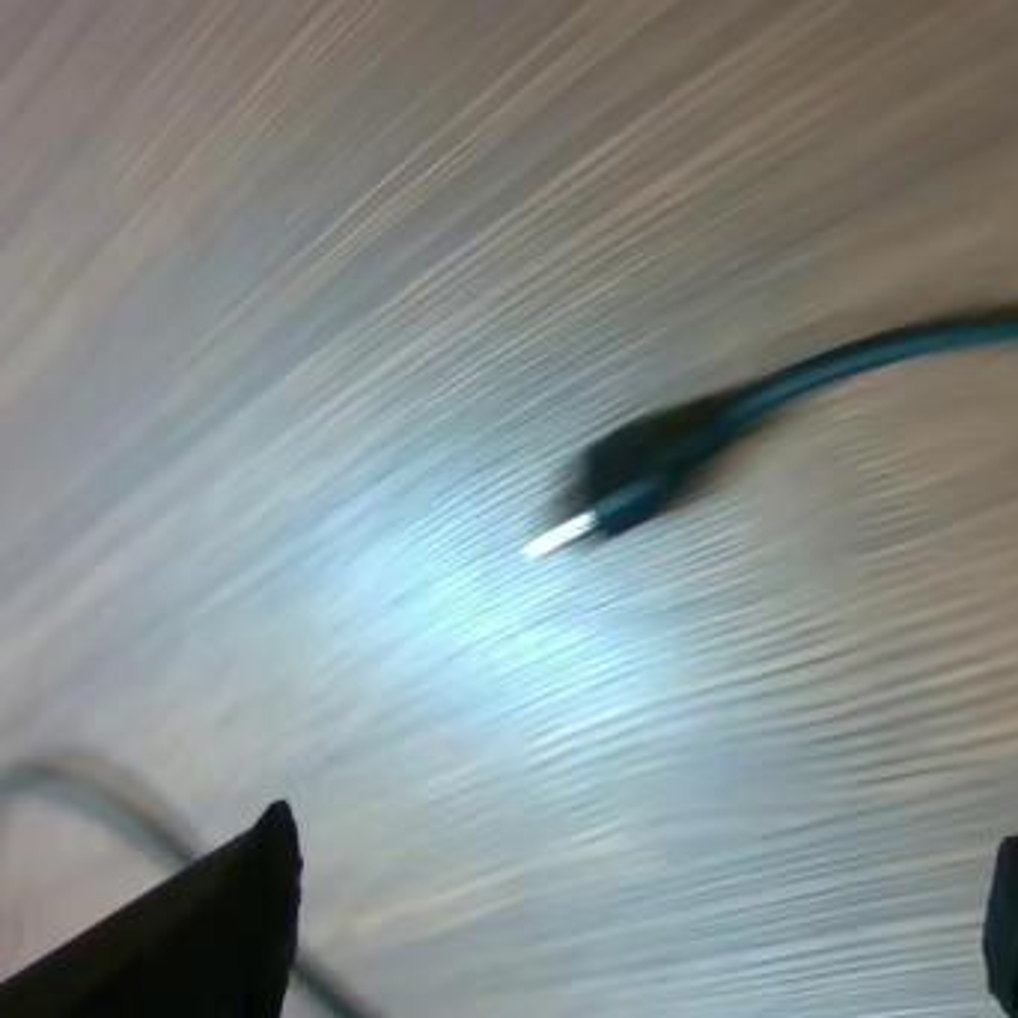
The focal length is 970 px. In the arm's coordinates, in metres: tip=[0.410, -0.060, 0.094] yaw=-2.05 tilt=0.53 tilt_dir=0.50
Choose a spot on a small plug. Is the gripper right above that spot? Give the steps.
Small plug: at (644, 459)
Spot straight below the gripper: (894, 642)
Error right in the picture ≈ -0.055 m
Error up in the picture ≈ 0.034 m
Picture right, in the arm's axes = (cos(yaw), sin(yaw)) = (cos(-2.05), sin(-2.05)) = (-0.461, -0.887)
Picture up, in the arm's axes = (-sin(yaw), cos(yaw)) = (0.887, -0.461)
Move = error right × picture right + error up × picture up = -0.055 × (-0.461, -0.887) + 0.034 × (0.887, -0.461) = (0.056, 0.033) m
Target = tip + move = (0.410, -0.060) + (0.056, 0.033) = (0.466, -0.027) m
Distance to move = √(0.056² + 0.033²) = 0.065 m
Lined up (within 0.02 m)? 0.065 ≥ 0.02, so no
